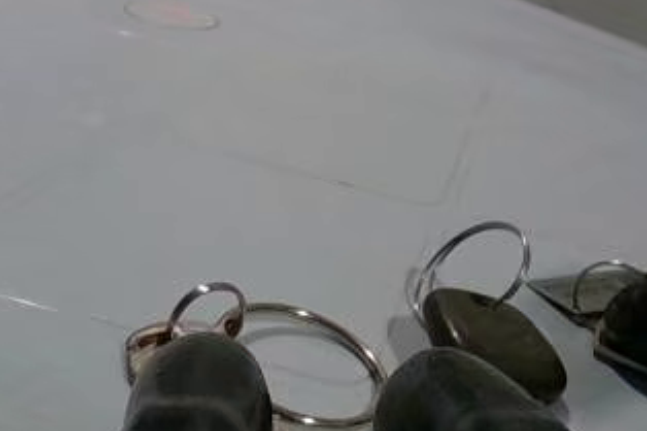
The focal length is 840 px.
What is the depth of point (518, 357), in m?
0.188
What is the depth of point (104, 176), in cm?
24.0
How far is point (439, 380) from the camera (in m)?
0.090
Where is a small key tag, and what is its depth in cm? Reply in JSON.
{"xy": [464, 320], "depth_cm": 19.3}
